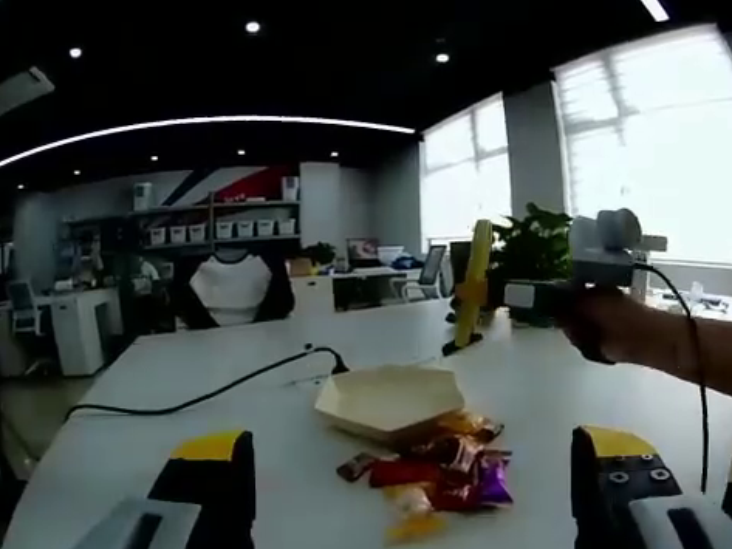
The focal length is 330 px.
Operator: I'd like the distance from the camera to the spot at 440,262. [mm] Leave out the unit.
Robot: 2699
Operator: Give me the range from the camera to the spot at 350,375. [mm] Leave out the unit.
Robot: 511
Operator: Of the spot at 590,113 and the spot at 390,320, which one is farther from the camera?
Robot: spot at 590,113
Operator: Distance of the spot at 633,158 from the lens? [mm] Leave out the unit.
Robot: 1664
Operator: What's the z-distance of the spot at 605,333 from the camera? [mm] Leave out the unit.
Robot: 220
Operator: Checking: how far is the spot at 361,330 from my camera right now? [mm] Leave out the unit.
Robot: 927
